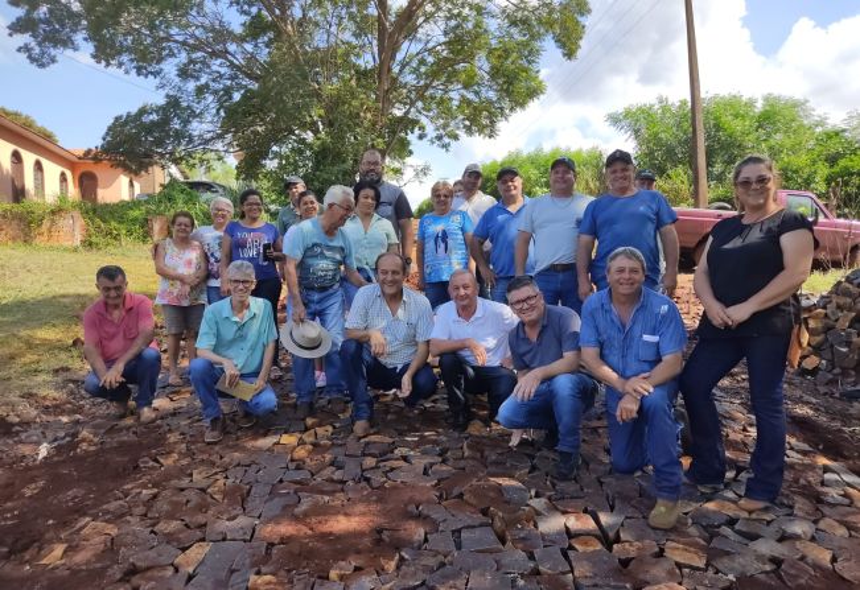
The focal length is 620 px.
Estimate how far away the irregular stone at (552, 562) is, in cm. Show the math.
Edge pixels: (536, 563), (568, 563)
Physical span ≈ 13.8 cm
Apparent span = 568 - 536 = 32 px
Distance from the camera = focal length * physical span / apparent span = 620 * 13.8 / 32 = 267.4 cm
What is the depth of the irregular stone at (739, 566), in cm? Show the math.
Edge pixels: (715, 568), (769, 561)
Physical span ≈ 23.2 cm
Apparent span = sqrt((769 - 715)^2 + (568 - 561)^2) = 54 px
Distance from the camera = focal length * physical span / apparent span = 620 * 23.2 / 54 = 266.4 cm
